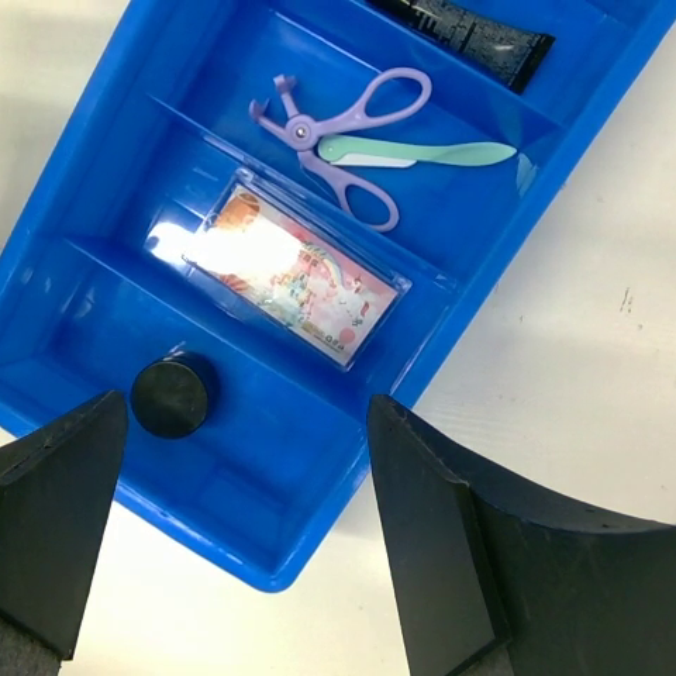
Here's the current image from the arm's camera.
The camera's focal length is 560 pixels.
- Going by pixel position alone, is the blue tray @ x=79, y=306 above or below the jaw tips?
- Above.
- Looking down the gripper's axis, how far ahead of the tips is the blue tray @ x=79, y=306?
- 5.8 inches.
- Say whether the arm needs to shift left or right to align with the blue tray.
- Left.
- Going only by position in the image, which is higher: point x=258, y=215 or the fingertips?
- Point x=258, y=215.
